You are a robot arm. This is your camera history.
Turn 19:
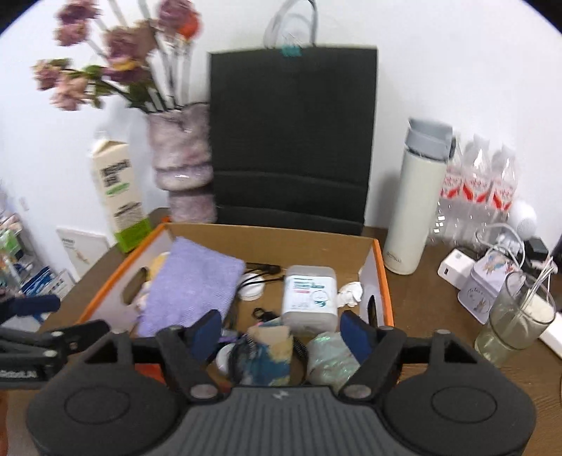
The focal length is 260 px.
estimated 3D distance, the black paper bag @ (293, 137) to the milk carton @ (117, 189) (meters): 0.305
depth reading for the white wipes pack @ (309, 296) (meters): 0.293
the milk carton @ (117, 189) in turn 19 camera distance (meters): 0.377
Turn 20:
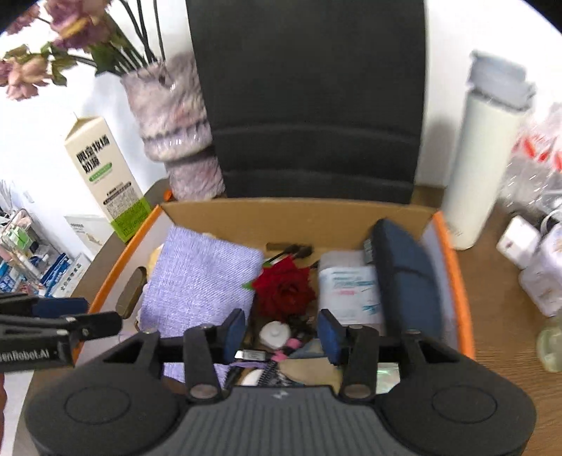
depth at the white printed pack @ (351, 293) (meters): 0.213
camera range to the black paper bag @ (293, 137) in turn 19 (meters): 0.342
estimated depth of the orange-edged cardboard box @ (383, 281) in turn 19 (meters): 0.271
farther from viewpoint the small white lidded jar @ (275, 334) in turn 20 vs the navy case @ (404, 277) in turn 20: small white lidded jar
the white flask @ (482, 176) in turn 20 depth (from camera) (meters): 0.198
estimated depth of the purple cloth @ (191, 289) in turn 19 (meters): 0.288
